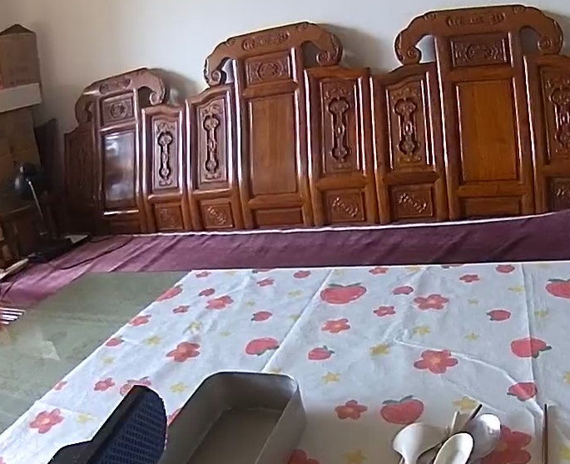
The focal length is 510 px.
Need depth of the spot at pixel column 359, row 346 from the camera. (in inches) No need to be exact. Leave out the unit.
Answer:
27
In this picture, how far from the camera is the spot at pixel column 468, row 311? (in inches) No need to be exact. Leave out the unit.
Answer:
29
Is the gap between the camera and the spot at pixel column 77, row 404 smaller than 40 inches? Return a boolean.
Answer:
True
How far is the spot at pixel column 527, row 23 from where the picture was taken? (in inches) No need to be exact. Leave out the unit.
Answer:
52
Could you work out the distance between the spot at pixel column 89, row 103 and the spot at pixel column 359, row 346? (in inches) No need to be exact. Leave out the unit.
Answer:
71
